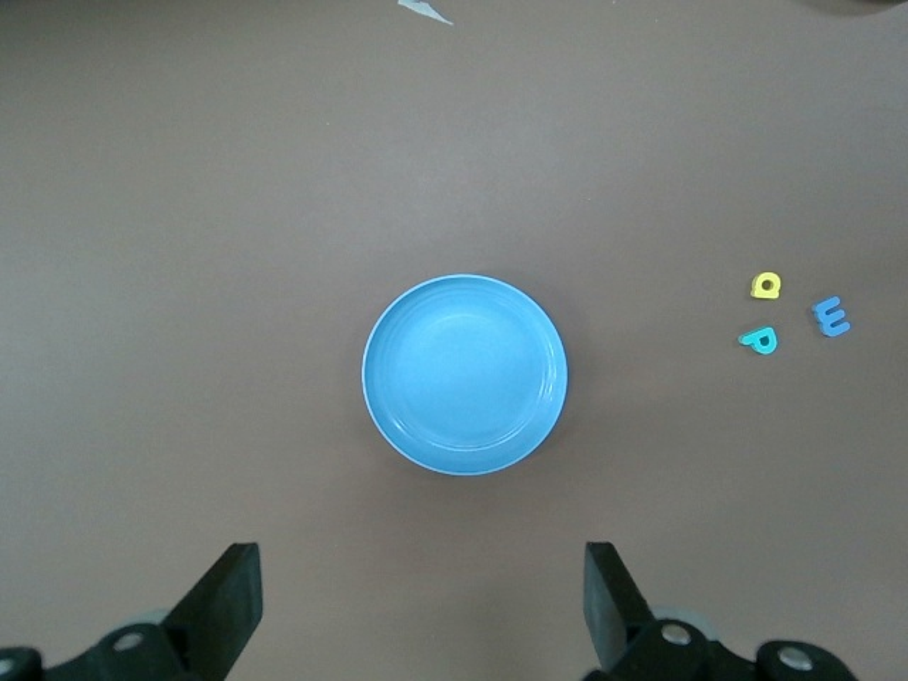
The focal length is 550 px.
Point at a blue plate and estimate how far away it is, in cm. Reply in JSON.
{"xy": [464, 362], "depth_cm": 54.7}
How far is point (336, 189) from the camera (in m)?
0.531
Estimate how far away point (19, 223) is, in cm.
54.6
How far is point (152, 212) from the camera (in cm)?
54.0
